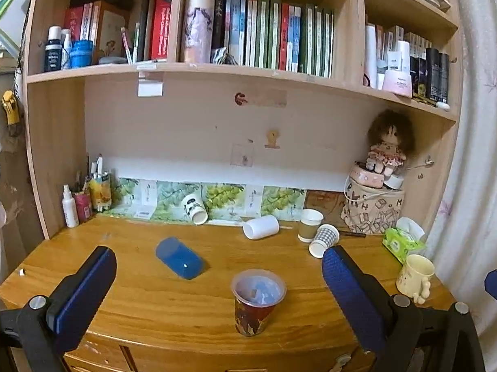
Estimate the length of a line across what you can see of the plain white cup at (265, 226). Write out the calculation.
True size ≈ 10.6 cm
Opposite edges: (244, 232), (278, 223)
Apparent size = √((278 - 244)² + (232 - 223)²) = 35 px
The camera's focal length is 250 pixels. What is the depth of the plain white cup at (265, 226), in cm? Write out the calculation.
Depth = focal length × true size / apparent size = 250 × 10.6 / 35 = 75.7 cm
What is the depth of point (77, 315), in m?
0.07
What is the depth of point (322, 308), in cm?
44.9
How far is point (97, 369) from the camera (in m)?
0.43
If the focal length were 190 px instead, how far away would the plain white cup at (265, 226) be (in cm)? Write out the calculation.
Depth = focal length × true size / apparent size = 190 × 10.6 / 35 = 57.5 cm
